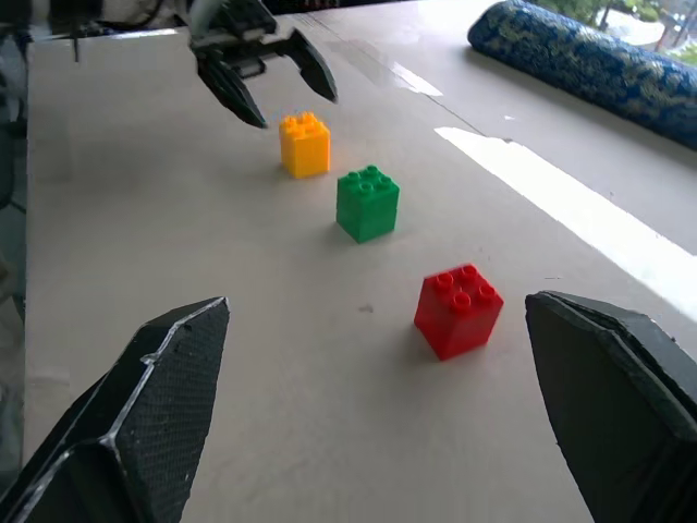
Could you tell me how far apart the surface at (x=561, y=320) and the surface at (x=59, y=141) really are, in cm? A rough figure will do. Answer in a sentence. The surface at (x=561, y=320) and the surface at (x=59, y=141) sit about 43 cm from each other.
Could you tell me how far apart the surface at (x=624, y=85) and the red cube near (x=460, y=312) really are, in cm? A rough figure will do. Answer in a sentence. The surface at (x=624, y=85) and the red cube near (x=460, y=312) sit about 36 cm from each other.
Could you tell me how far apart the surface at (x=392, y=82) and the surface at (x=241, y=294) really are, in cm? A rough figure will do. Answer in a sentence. The surface at (x=392, y=82) and the surface at (x=241, y=294) sit about 34 cm from each other.
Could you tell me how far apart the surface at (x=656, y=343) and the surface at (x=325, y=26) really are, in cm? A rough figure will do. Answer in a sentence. The surface at (x=656, y=343) and the surface at (x=325, y=26) sit about 66 cm from each other.
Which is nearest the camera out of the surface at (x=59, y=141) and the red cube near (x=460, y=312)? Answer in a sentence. The surface at (x=59, y=141) and the red cube near (x=460, y=312) differ in depth, and the closer of them is the red cube near (x=460, y=312).
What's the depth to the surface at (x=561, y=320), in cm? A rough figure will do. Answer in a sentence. The z-distance from the camera to the surface at (x=561, y=320) is 8 cm.
